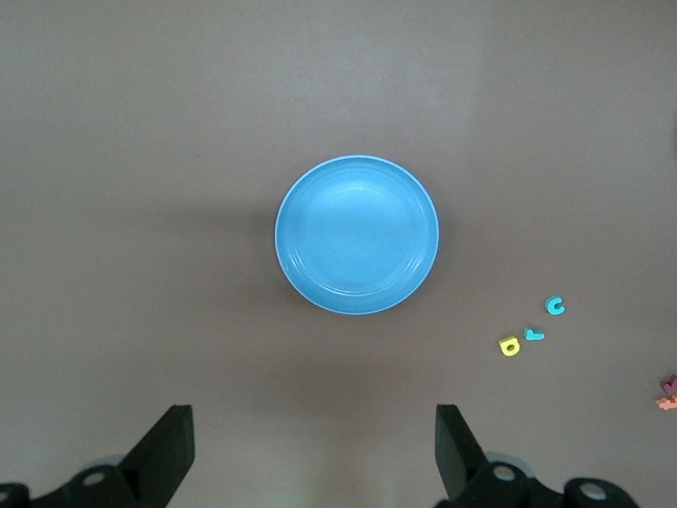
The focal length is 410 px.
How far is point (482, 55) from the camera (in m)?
0.46
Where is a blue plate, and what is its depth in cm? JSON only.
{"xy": [355, 227], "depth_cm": 51.2}
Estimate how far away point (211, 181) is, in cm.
49.4
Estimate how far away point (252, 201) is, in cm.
50.3
